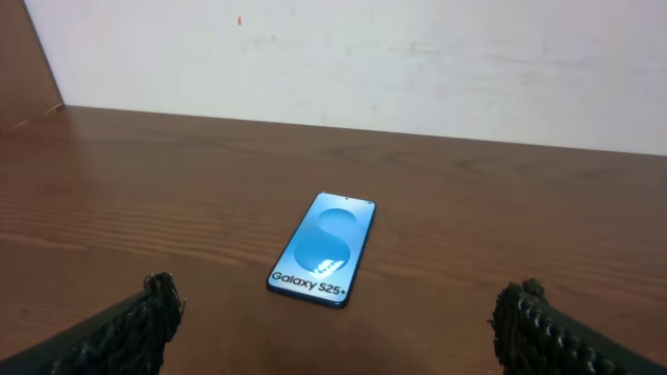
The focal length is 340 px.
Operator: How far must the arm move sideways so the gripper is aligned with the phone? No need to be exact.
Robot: Left: 2 centimetres
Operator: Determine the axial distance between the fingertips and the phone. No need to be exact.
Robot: Around 17 centimetres
